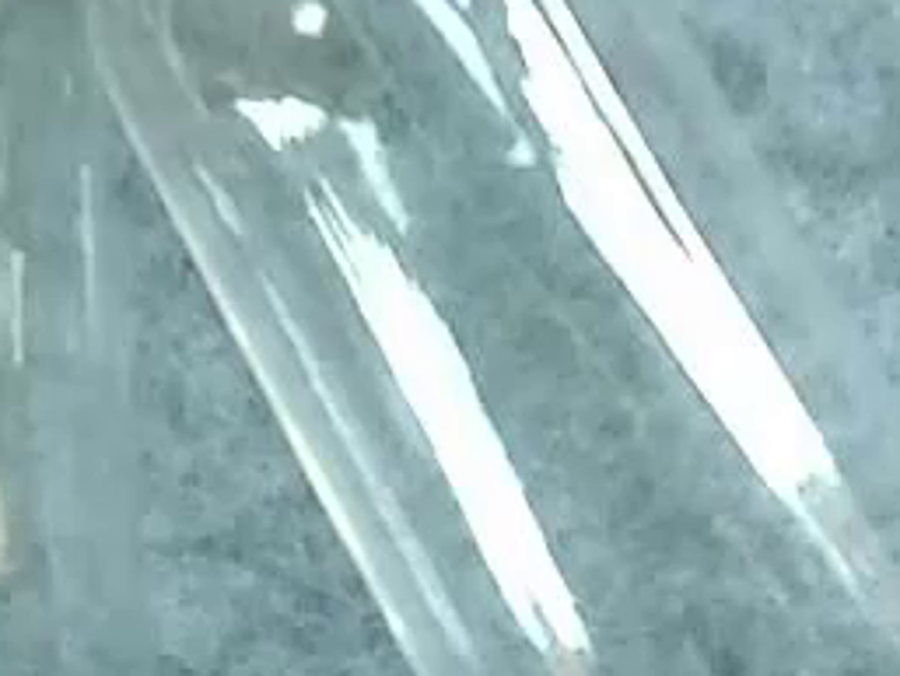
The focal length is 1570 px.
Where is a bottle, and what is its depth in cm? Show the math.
Position in the image: (723, 649)
Edges: (282, 418), (755, 166)
Apparent size = sqrt((755 - 282)**2 + (418 - 166)**2) = 536 px
Actual size ~ 5.0 cm
Distance from the camera = focal length * actual size / apparent size = 1570 * 5.0 / 536 = 14.6 cm
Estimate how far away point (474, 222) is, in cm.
14.5
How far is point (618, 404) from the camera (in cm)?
14.3
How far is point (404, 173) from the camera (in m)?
0.145
